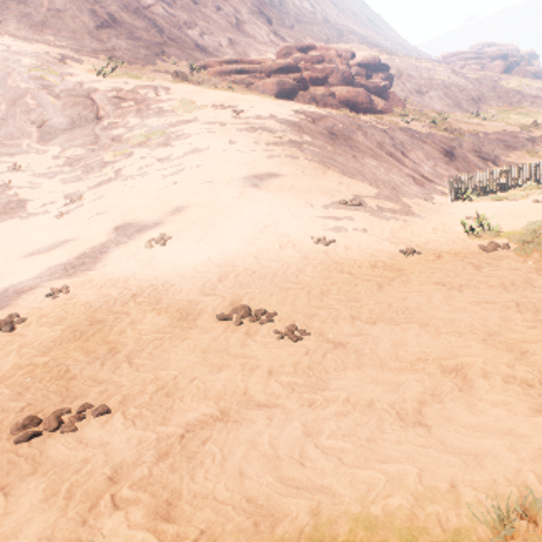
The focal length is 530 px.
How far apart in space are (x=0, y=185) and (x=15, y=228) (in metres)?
3.35

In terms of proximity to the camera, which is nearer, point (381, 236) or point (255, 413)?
point (255, 413)

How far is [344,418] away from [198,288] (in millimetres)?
5382

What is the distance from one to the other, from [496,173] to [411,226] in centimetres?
1063

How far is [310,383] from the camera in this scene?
505 cm

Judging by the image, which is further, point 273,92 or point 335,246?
point 273,92

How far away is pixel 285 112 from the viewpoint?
77.1ft

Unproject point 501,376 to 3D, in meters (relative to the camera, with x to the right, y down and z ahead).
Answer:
(2.04, 0.93, 4.37)

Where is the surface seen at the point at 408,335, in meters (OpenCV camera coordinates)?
(1.59, 0.74, 5.91)

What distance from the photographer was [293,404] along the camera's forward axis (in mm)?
4590

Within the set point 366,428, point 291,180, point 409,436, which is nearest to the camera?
point 409,436

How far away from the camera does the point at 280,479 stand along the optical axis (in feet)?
11.4

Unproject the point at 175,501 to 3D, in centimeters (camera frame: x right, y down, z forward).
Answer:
(-60, 150, 345)

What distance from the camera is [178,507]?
3364 millimetres

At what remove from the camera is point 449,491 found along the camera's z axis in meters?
2.98

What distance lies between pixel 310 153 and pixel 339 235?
7788 millimetres

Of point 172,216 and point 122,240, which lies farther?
point 172,216

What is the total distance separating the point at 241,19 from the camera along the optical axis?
57.9 meters

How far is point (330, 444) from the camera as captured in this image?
12.5 feet

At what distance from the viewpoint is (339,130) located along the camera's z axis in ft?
76.8

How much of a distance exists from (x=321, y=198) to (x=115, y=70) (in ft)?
64.2

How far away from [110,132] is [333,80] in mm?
16498

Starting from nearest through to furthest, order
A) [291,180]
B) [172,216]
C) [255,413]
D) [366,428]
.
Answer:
[366,428]
[255,413]
[172,216]
[291,180]
